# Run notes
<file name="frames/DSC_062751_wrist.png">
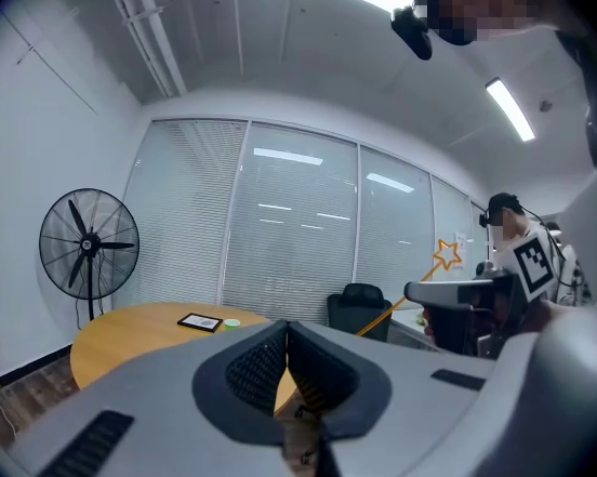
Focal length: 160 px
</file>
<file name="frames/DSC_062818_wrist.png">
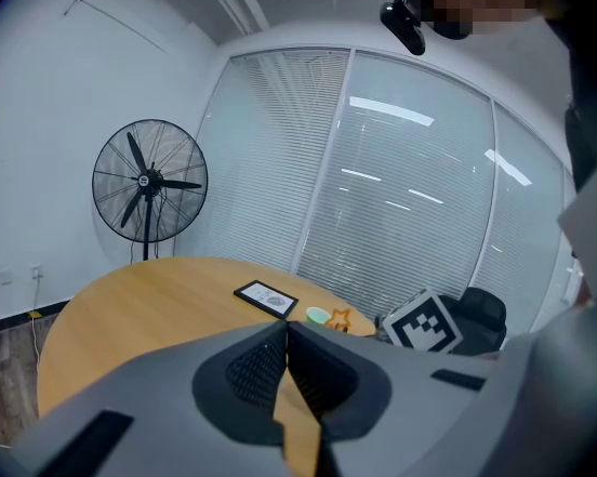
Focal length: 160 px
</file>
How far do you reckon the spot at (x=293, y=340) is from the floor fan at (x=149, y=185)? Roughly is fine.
about 1155mm
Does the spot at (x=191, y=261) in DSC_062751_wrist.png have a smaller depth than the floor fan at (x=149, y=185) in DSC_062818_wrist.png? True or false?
false
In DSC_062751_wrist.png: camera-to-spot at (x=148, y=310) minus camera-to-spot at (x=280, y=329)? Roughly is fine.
about 557mm
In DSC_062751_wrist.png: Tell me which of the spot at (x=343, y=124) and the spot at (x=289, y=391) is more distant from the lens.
the spot at (x=343, y=124)
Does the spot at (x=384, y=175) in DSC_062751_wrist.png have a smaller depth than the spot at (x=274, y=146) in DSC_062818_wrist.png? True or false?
false
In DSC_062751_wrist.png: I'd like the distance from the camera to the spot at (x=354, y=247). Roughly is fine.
about 1401mm
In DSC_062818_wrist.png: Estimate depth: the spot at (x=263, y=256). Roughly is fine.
about 1017mm
